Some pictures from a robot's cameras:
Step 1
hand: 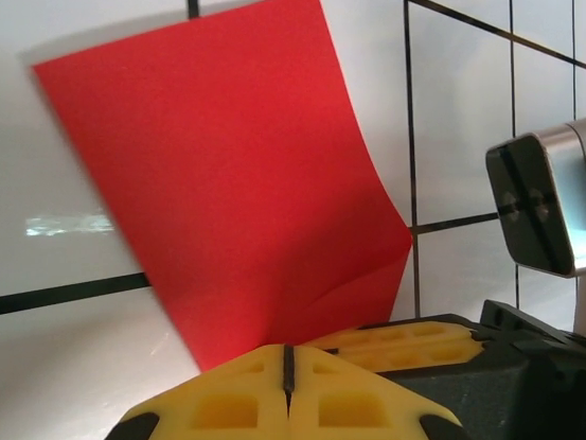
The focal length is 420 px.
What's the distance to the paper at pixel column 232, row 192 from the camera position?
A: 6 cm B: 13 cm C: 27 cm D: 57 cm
B
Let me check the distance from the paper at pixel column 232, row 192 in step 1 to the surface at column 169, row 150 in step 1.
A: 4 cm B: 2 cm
B
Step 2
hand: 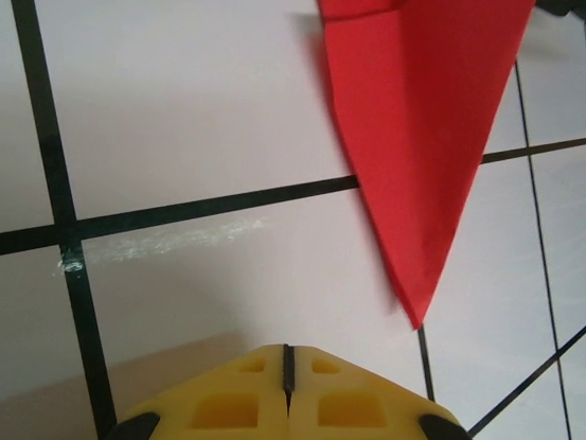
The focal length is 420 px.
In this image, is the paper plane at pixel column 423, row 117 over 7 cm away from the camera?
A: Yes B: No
A
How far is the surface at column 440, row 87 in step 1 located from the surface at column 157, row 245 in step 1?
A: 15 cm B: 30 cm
A
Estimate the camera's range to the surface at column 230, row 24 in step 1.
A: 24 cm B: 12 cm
B
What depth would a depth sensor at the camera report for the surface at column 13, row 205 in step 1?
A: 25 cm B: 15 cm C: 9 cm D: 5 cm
C
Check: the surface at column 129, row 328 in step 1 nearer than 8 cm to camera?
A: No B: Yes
A
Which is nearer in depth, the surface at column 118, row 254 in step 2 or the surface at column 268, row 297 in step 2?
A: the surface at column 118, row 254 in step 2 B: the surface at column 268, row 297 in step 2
A
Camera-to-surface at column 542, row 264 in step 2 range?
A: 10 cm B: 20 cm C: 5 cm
B
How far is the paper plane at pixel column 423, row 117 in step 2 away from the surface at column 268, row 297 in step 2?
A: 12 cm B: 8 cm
B
